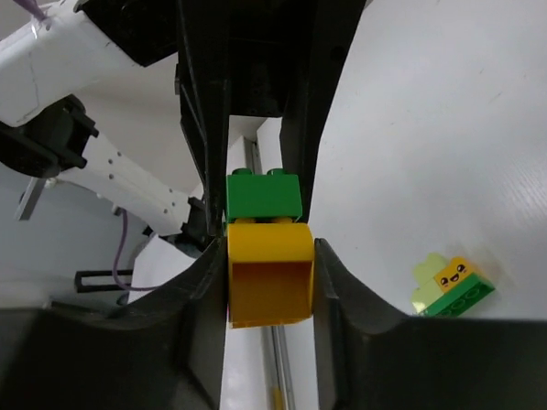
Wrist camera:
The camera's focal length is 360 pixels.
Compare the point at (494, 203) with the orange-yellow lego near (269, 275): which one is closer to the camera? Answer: the orange-yellow lego near (269, 275)
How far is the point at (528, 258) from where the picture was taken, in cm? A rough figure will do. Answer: about 30 cm
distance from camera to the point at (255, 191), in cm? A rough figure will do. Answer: about 15 cm
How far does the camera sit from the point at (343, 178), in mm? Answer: about 527 mm
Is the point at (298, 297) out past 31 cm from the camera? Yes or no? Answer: no
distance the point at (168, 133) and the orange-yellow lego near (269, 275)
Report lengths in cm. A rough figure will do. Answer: about 76 cm
